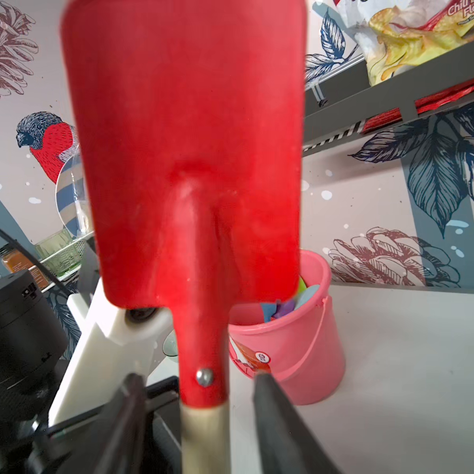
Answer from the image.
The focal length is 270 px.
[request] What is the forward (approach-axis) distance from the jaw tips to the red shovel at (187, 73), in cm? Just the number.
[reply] 2.4
